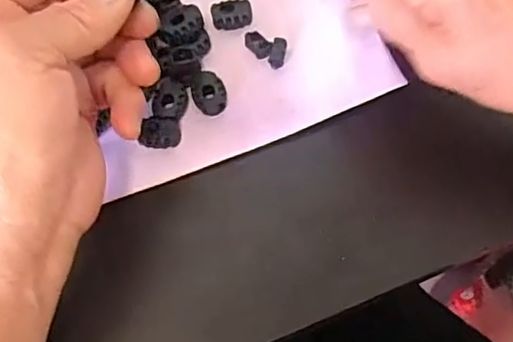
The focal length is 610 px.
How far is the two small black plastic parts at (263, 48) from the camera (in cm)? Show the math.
Edges: (244, 44), (287, 44)
Real span: about 2.2 cm
Span in pixels = 287 - 244 = 43 px
Depth = focal length * real span / span in pixels = 610 * 2.2 / 43 = 31.2 cm
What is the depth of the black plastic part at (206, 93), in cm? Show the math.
Edges: (208, 71), (208, 116)
Real span: about 2.3 cm
Span in pixels = 116 - 71 = 45 px
Depth = focal length * real span / span in pixels = 610 * 2.3 / 45 = 31.2 cm
